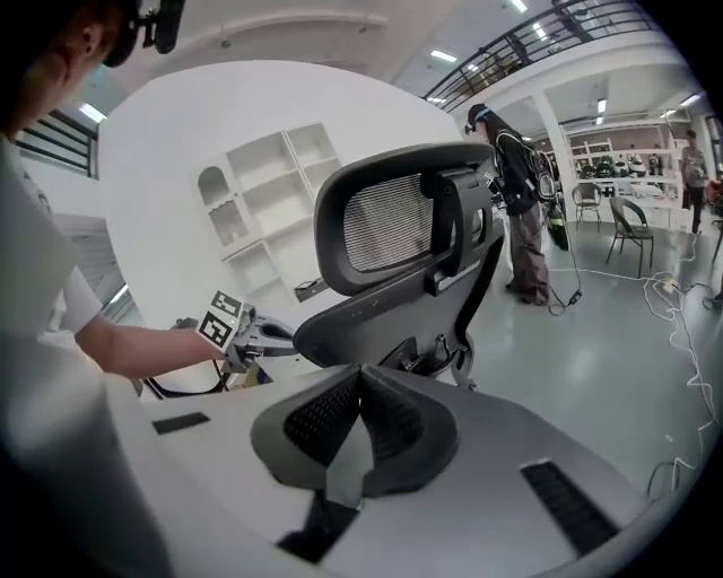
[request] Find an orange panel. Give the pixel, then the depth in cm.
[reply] I'd need a view that shows the orange panel, and this one doesn't.
[request] How far back from the lens is the chair near (394,226) (cm)?
[reply] 20.6 centimetres
[request] How far is pixel (480,344) from where the picture was taken (cm)?
[reply] 107.9 centimetres
[request] distance from camera to pixel (455,307) (cm)?
[reply] 45.8 centimetres
